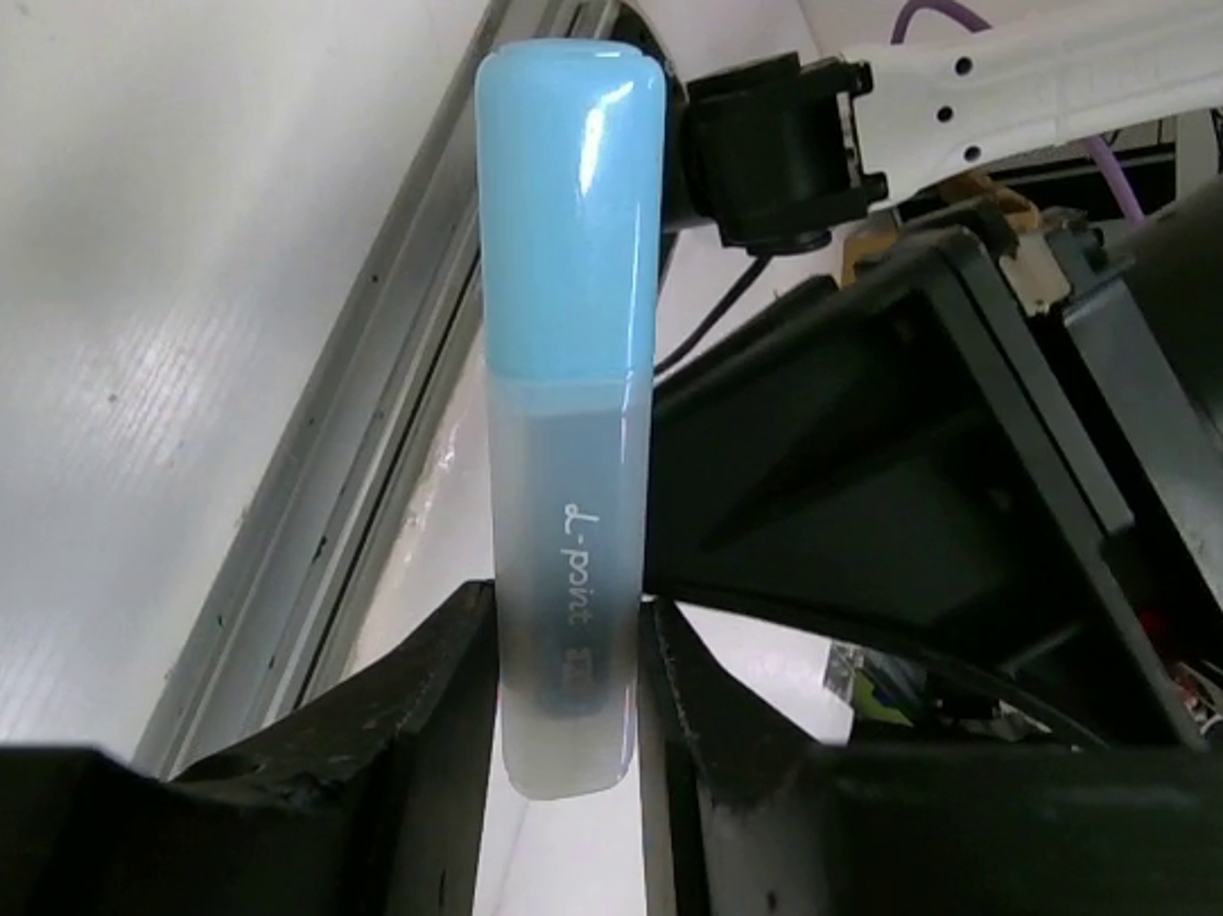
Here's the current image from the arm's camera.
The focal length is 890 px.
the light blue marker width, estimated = 0.023 m
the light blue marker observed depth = 0.107 m
